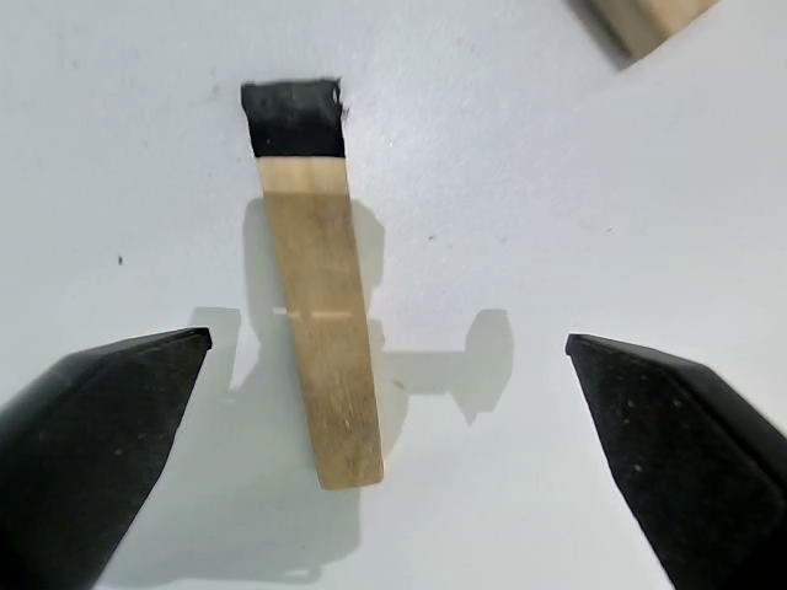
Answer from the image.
**Question:** For a two-finger grasp, how wide is the short stick?
**Answer:** approx. 2.4 cm

**Question:** How long do you think the short stick is?
**Answer:** approx. 13.7 cm

**Question:** Find the depth of the short stick.
**Answer:** approx. 12.1 cm

